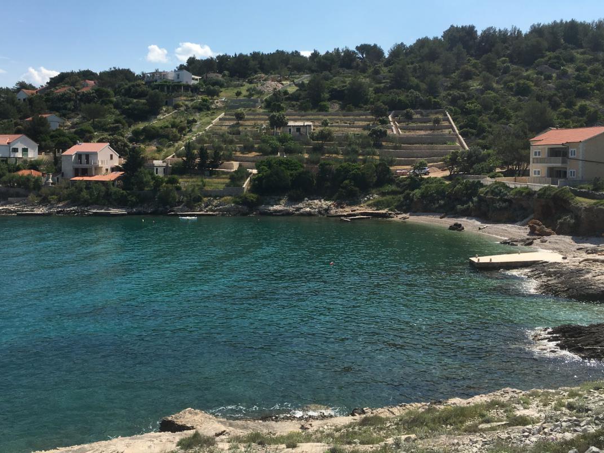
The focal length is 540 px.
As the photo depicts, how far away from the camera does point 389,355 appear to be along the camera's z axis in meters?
24.3

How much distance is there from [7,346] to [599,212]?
44.4 m

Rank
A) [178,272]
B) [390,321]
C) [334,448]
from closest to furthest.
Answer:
[334,448]
[390,321]
[178,272]

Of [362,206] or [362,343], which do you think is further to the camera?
[362,206]

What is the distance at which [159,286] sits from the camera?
3564cm

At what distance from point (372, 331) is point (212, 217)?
46131 mm

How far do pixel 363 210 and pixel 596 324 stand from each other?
144 ft

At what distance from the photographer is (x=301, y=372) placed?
22384 mm

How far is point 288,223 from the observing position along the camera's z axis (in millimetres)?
63714

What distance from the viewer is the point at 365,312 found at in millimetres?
30239

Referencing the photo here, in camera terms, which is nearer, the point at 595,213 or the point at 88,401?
the point at 88,401

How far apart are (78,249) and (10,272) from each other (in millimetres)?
8666

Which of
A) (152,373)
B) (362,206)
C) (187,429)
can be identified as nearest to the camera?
(187,429)

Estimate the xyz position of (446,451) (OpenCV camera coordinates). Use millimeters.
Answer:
(3554, 5532, 13344)

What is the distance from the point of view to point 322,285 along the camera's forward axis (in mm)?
36204

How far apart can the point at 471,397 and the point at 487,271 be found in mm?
20725

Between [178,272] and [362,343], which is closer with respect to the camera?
[362,343]

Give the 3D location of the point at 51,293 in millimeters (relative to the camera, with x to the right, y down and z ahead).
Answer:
(-16049, 4270, 33606)

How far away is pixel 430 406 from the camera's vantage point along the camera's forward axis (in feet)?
60.9

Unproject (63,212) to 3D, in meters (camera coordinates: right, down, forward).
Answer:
(-33.24, -1.93, 72.98)

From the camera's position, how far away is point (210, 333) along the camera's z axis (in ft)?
87.5

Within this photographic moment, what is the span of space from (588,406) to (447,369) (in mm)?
6941

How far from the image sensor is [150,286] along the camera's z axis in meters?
35.6
